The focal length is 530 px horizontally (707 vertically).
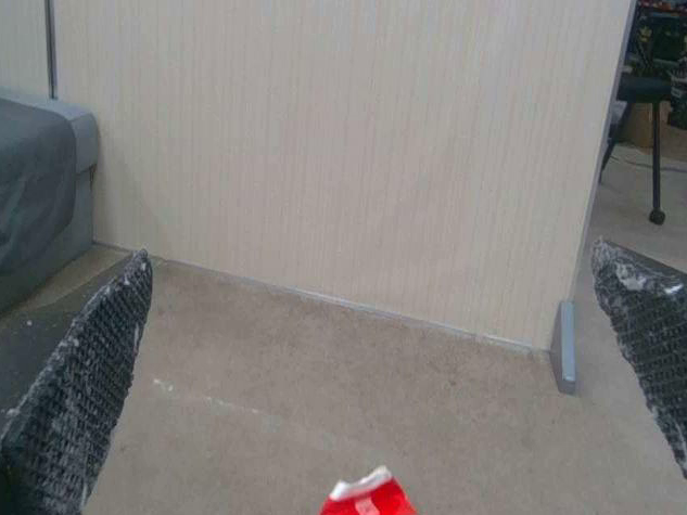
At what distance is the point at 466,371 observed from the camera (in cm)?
117.5

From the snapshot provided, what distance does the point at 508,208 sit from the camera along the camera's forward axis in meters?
1.217

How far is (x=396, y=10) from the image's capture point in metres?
1.143

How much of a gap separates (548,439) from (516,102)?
530 mm

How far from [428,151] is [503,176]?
17.2cm

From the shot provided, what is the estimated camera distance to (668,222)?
222.6 centimetres

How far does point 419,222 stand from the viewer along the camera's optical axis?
4.129 ft

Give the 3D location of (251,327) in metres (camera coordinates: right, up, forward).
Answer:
(-0.206, -0.120, 1.185)

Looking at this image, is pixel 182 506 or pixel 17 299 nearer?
pixel 182 506

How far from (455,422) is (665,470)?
15.38 inches

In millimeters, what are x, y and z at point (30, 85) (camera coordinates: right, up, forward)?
(-807, 334, 1332)

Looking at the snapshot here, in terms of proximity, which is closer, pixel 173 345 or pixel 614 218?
pixel 173 345

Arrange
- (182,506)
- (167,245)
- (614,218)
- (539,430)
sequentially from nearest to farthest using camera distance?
1. (182,506)
2. (539,430)
3. (167,245)
4. (614,218)

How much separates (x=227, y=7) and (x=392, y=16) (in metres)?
0.377

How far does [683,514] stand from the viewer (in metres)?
0.919

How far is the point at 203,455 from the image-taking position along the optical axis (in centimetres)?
86.4

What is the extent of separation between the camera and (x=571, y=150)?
116.0 centimetres

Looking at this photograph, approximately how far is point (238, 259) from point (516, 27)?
0.774m

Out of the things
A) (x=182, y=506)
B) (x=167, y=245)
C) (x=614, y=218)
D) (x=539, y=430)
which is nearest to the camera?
(x=182, y=506)

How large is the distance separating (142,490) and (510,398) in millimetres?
731

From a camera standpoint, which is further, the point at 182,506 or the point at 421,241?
the point at 421,241

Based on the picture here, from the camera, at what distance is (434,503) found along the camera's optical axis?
85.7cm

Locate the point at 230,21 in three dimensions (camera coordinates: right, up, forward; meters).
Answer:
(-0.259, 0.408, 1.206)
